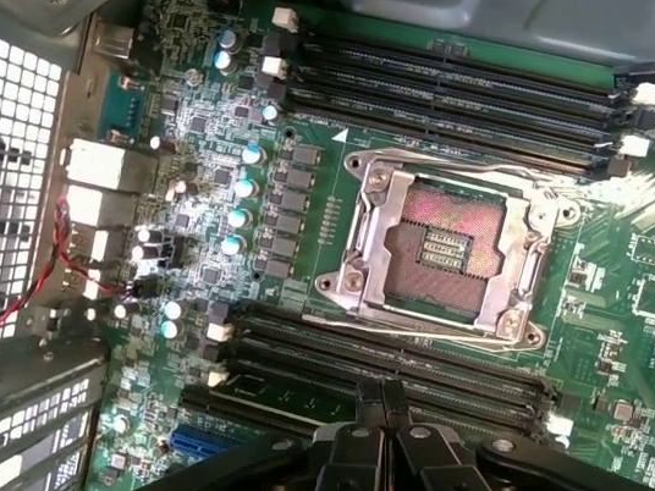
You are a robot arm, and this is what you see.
Find the distance between the point at (x=323, y=346) and the camera. A rough figure will do.
0.22 m
Say whether the CPU socket at (x=444, y=246) is located less than 0.093 m from the camera that shot this. True or false?
false
Please tell me whether the point at (x=180, y=40) or the point at (x=17, y=167) is farther from the camera.
the point at (x=180, y=40)
How far does the CPU socket at (x=444, y=246) sit from the point at (x=180, y=40)? A rough figure will do.
0.15 m
The point at (x=560, y=252) from the point at (x=48, y=353), distance? A rough figure will do.
0.23 m
